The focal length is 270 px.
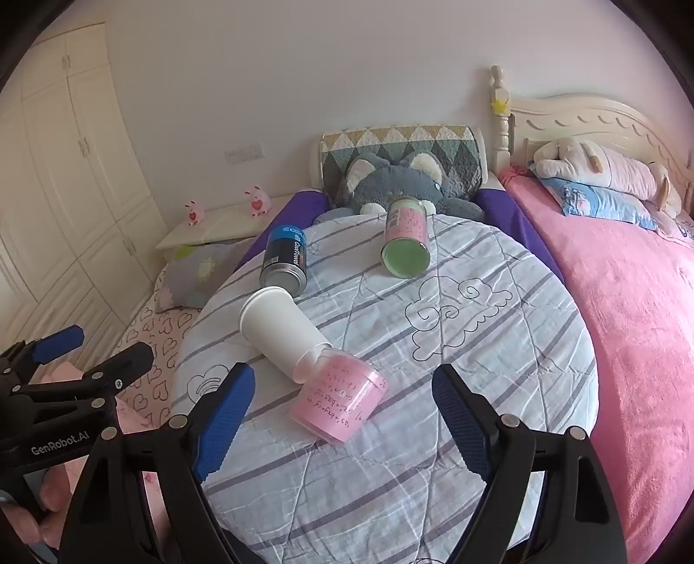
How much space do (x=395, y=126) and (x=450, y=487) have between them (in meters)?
1.25

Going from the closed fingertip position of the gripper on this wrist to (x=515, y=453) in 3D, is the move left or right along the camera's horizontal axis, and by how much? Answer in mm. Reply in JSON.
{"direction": "right", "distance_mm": 49}

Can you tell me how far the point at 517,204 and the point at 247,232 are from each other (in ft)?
3.88

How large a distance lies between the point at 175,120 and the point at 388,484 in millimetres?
1954

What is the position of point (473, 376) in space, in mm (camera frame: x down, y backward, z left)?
(79, -239, -132)

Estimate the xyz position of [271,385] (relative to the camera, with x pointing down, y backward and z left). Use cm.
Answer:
(9.5, -27.6, 7.7)

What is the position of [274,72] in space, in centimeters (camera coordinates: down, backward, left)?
(-111.5, -94.2, 33.5)

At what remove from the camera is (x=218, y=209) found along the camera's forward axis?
5.156 ft

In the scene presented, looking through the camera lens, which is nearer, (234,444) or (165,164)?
(234,444)

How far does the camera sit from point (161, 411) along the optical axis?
747 mm

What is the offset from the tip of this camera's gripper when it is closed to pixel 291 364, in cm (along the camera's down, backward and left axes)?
(2.6, -11.6, 4.9)

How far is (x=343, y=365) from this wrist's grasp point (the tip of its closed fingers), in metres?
0.09

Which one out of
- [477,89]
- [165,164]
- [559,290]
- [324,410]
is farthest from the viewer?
[165,164]

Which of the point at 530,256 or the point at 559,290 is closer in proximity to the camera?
the point at 559,290

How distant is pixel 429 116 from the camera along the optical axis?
0.97 m

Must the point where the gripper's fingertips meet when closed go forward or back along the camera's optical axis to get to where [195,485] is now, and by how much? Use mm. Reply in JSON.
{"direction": "back", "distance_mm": 81}

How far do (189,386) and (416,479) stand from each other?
0.28 metres

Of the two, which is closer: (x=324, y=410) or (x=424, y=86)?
(x=324, y=410)

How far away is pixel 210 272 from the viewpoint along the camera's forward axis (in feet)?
3.56

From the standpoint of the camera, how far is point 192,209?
1.44 meters

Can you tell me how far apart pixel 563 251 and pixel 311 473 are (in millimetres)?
808

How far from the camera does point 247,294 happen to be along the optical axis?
406 mm

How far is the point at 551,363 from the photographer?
0.22m

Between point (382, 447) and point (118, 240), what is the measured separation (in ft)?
6.70

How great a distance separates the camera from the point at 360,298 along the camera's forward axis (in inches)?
13.96

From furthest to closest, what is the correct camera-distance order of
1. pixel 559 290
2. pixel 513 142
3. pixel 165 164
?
pixel 165 164
pixel 513 142
pixel 559 290

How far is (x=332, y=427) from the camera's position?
0.623 feet
